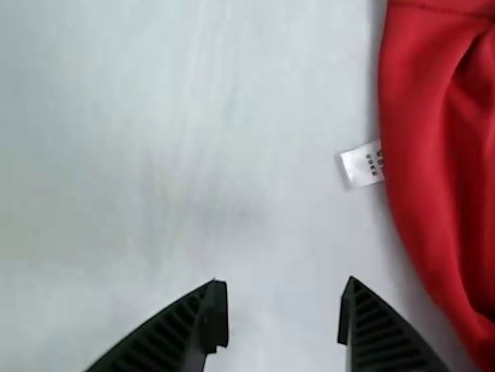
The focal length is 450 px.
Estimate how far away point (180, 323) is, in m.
0.11
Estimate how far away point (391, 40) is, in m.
0.18
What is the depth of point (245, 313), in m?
0.18
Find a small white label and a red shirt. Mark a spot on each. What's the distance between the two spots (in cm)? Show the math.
Small white label: at (363, 165), depth ≈ 17.8 cm
Red shirt: at (470, 158), depth ≈ 17.5 cm
Gap across the image ≈ 4.0 cm
Depth gap = 17.8 - 17.5 = 0.3 cm
Total distance = sqrt(gap across the image^2 + depth gap^2) = sqrt(4.0^2 + 0.3^2) = 4.0 cm
